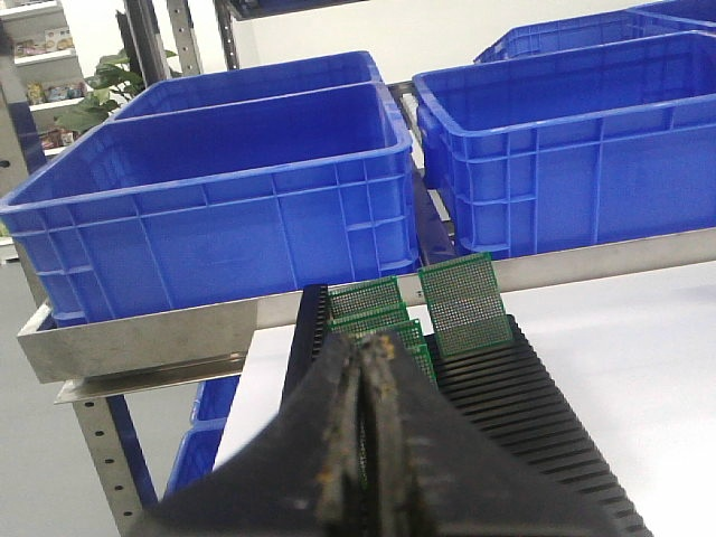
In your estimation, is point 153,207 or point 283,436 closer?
point 283,436

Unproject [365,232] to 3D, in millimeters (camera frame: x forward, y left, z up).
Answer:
(577, -7, 12)

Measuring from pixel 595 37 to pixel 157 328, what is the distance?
5.484 feet

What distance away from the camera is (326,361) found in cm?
10.2

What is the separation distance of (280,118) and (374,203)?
1.064 ft

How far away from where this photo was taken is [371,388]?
97 mm

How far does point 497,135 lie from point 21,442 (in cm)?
187.2

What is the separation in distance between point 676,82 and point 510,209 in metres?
0.46

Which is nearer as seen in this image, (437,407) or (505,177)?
(437,407)

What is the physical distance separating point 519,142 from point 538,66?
33.3cm

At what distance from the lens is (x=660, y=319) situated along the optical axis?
499mm

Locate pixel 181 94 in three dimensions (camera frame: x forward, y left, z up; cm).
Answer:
(110.5, 35.5, 29.9)

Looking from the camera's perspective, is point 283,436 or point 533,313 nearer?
point 283,436

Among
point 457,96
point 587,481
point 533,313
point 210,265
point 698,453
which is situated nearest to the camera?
point 587,481

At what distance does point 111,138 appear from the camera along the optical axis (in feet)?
2.64

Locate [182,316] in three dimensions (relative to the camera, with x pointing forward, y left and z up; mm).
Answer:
(598, 191, -79)

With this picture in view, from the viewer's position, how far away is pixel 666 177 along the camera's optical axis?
22.45 inches

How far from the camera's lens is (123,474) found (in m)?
0.82

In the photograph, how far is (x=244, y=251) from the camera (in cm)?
57.8

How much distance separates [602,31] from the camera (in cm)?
176.5

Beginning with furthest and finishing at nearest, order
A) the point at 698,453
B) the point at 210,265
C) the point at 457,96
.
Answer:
the point at 457,96 → the point at 210,265 → the point at 698,453

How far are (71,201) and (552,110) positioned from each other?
66.7 centimetres

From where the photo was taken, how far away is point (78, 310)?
60.1 centimetres
